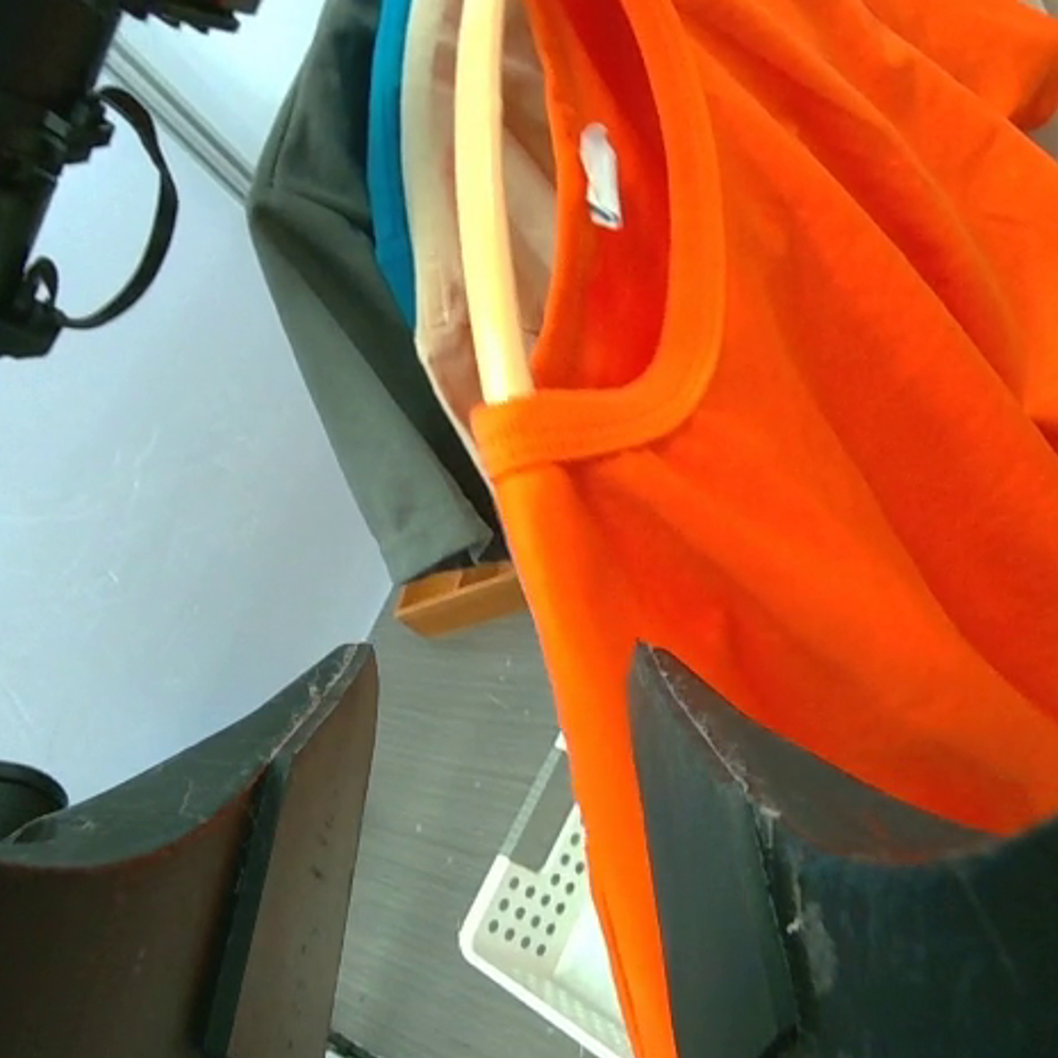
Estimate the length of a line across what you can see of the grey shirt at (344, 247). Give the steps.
Physical size ≈ 20.3 cm
Edges: (302, 63), (419, 573)
Size in pixels = √((419 - 302)² + (573 - 63)²) = 523 px
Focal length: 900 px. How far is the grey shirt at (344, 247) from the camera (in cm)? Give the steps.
Depth = focal length × physical size / size in pixels = 900 × 20.3 / 523 = 34.9 cm
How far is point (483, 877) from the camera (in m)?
0.694
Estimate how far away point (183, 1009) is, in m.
0.067
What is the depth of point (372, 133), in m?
0.337
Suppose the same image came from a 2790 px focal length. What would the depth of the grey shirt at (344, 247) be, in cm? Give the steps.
Depth = focal length × physical size / size in pixels = 2790 × 20.3 / 523 = 108.3 cm
